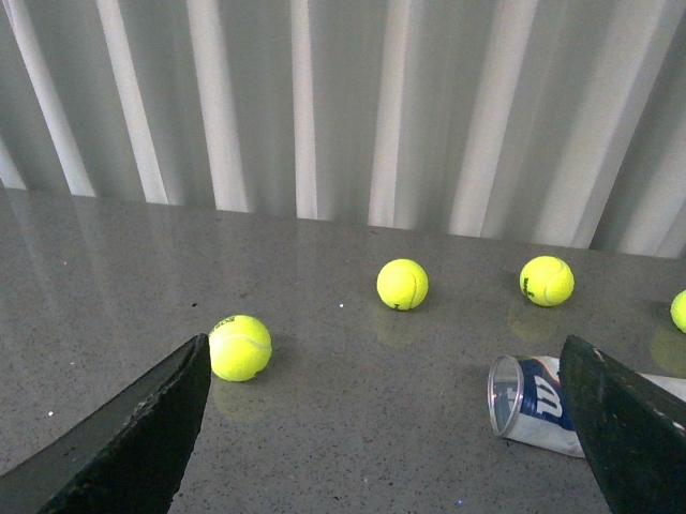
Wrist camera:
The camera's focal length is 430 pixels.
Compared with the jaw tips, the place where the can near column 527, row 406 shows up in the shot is lower.
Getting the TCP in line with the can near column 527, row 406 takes 15 cm to the right and 22 cm down.
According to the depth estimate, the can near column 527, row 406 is 36 cm from the camera.
